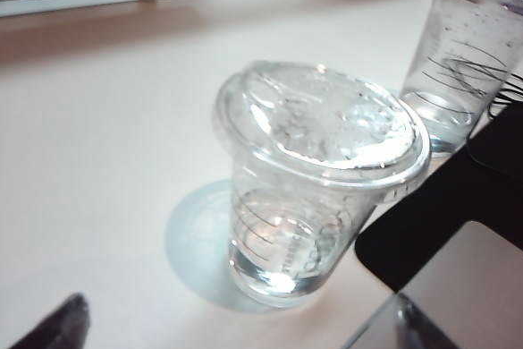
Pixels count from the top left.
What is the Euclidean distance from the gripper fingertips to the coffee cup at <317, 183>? 0.066m
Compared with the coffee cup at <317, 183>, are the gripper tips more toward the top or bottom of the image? bottom
